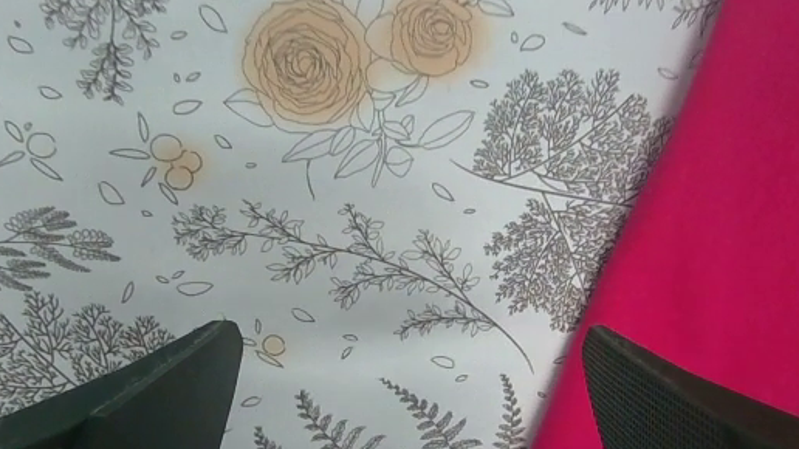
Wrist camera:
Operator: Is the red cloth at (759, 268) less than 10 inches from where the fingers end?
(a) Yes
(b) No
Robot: (a)
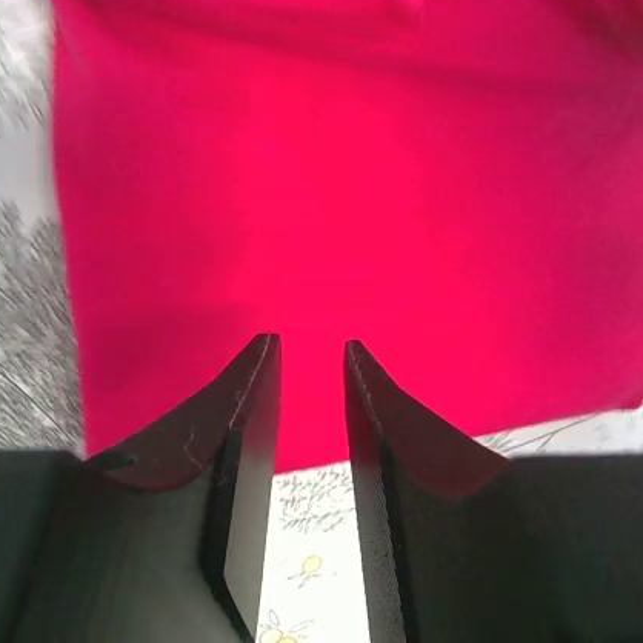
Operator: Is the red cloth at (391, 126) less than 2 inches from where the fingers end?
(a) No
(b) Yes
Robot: (a)
